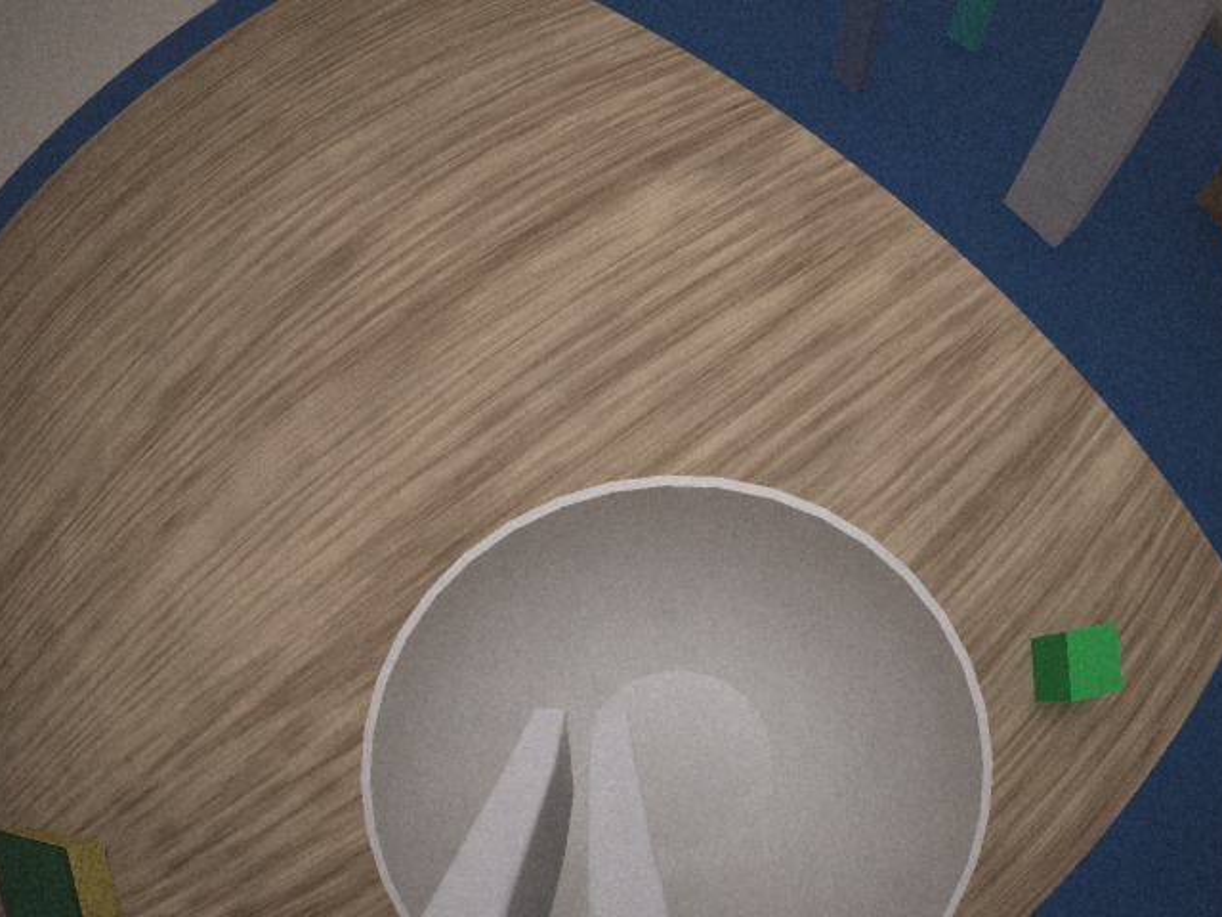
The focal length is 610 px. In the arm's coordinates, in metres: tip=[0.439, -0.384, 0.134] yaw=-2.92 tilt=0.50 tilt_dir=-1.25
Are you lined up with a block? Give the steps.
Block: pixel (1075, 663)
Where the gripper would land: (626, 721)
Gap right in the picture ≈ 0.172 m
Gap up in the picture ≈ 0.004 m
Picture right, in the arm's axes = (cos(yaw), sin(yaw)) = (cos(-2.92), sin(-2.92)) = (-0.976, -0.220)
Picture up, in the arm's axes = (-sin(yaw), cos(yaw)) = (0.220, -0.976)
Move = gap right × picture right + gap up × picture up = 0.172 × (-0.976, -0.220) + 0.004 × (0.220, -0.976) = (-0.167, -0.042) m
Target = tip + move = (0.439, -0.384) + (-0.167, -0.042) = (0.272, -0.426) m
Distance to move = √((-0.167)² + (-0.042)²) = 0.172 m
Lined up (within 0.02 m)? 0.172 ≥ 0.02, so no
